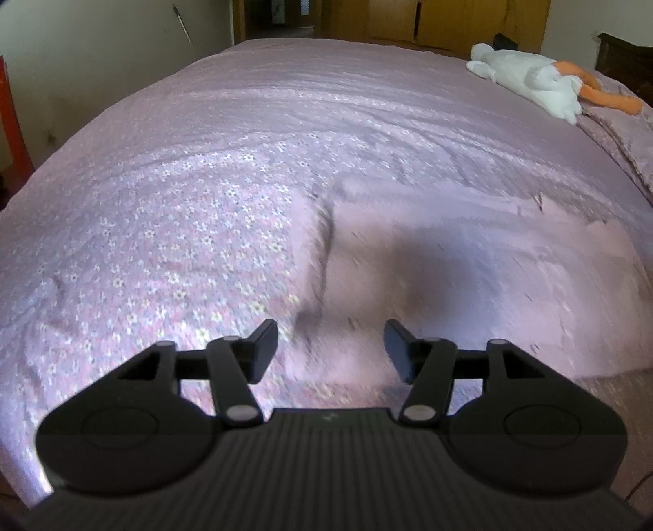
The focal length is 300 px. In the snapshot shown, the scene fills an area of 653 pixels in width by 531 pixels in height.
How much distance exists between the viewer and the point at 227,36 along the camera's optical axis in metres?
2.388

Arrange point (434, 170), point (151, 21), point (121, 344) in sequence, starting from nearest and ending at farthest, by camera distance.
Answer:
1. point (121, 344)
2. point (434, 170)
3. point (151, 21)

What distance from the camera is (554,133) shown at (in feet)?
1.914

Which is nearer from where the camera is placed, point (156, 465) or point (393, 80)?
point (156, 465)

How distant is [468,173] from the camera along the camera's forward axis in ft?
1.270

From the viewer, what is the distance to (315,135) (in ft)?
1.343

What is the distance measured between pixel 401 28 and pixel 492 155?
7.648 ft

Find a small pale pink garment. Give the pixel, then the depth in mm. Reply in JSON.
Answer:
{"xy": [469, 262], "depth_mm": 270}

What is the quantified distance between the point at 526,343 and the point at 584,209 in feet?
1.032

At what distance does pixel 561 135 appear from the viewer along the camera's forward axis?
1.908 ft

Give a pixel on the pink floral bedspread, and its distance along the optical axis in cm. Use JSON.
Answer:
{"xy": [163, 229], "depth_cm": 28.1}

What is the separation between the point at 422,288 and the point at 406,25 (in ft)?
8.608

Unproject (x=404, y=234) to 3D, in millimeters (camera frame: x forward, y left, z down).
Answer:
(288, -70, -18)

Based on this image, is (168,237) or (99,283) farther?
(168,237)

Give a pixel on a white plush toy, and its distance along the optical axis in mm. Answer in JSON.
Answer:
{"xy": [527, 80], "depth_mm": 754}

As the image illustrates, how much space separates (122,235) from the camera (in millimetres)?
271

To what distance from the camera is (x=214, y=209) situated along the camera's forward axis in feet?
0.992

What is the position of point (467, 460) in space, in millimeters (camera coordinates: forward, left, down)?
(43, -25, 39)

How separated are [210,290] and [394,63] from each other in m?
0.958

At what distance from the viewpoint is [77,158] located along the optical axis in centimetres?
39.0
